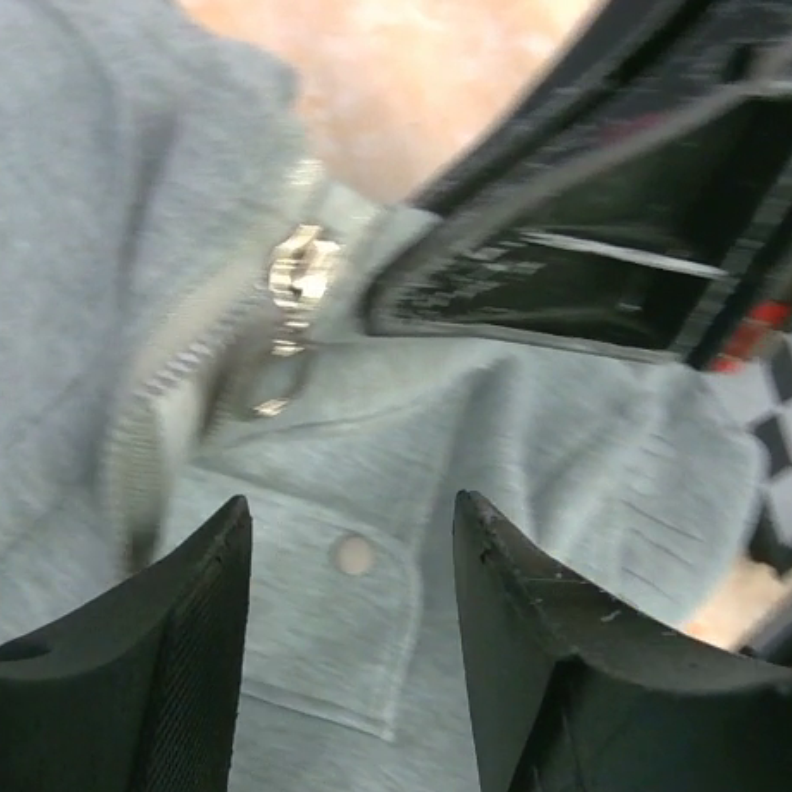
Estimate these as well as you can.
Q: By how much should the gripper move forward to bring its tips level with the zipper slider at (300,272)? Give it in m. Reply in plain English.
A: Along the tool axis, the zipper slider at (300,272) sits beyond the tool tip by 0.023 m.
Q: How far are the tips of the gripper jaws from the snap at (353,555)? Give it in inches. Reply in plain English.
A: Straight-line range from the fingertips to the snap at (353,555): 5.4 in.
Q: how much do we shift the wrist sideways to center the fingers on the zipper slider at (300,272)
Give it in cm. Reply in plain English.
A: The lateral offset of the zipper slider at (300,272) from the gripper fingertips is 1.0 cm left.
